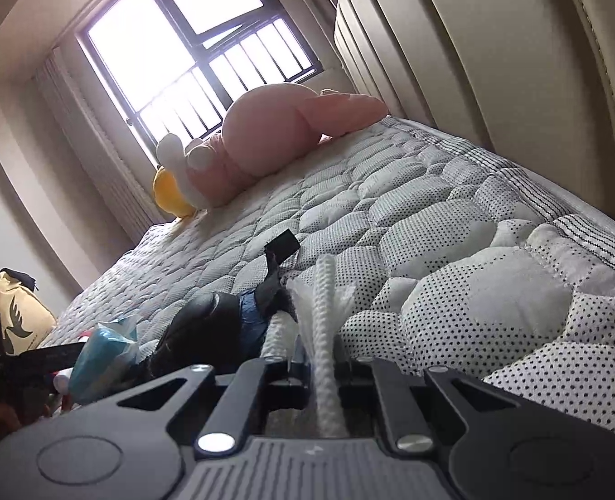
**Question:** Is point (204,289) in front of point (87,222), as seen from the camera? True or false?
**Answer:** true

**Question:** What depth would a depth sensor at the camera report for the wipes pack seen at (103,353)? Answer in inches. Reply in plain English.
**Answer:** The wipes pack seen at (103,353) lies at roughly 8.3 inches from the camera.

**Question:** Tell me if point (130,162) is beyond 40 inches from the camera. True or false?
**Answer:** true

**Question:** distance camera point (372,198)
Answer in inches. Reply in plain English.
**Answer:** From the lens, point (372,198) is about 12.0 inches away.

